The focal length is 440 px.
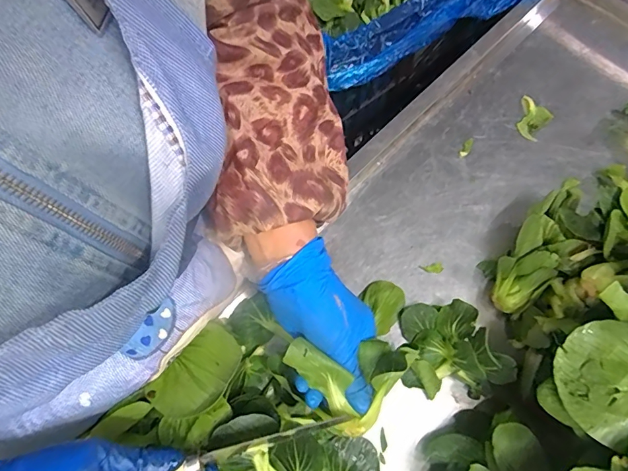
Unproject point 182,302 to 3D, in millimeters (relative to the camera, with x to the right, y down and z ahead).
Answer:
(-94, 48, 321)

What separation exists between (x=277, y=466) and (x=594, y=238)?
11.87 inches

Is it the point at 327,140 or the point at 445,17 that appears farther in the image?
the point at 445,17

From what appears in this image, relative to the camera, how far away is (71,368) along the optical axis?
0.204 m

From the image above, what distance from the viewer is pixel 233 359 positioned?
0.326 m

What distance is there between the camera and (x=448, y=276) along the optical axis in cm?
41.9

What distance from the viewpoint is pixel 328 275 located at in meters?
0.320

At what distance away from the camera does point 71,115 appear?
0.160 metres

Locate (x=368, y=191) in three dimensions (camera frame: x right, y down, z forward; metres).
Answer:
(0.057, -0.045, 0.457)

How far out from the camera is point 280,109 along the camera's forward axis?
311 millimetres

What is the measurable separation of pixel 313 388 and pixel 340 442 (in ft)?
0.205

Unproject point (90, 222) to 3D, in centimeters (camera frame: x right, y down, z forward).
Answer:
(-9.4, -0.6, 18.9)

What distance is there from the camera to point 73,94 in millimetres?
160

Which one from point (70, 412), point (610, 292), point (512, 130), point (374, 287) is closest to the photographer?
point (610, 292)

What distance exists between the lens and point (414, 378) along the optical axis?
380mm

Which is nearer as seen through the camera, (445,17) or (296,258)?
(296,258)

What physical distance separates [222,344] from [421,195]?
24.9cm

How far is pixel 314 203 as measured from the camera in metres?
0.298

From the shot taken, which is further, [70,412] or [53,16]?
[70,412]

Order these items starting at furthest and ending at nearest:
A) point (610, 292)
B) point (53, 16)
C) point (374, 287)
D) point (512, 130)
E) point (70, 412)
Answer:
1. point (512, 130)
2. point (374, 287)
3. point (70, 412)
4. point (610, 292)
5. point (53, 16)

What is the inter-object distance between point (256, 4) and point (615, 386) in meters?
0.339

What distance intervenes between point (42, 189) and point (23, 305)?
48 mm

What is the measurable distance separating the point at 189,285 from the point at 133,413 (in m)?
0.108
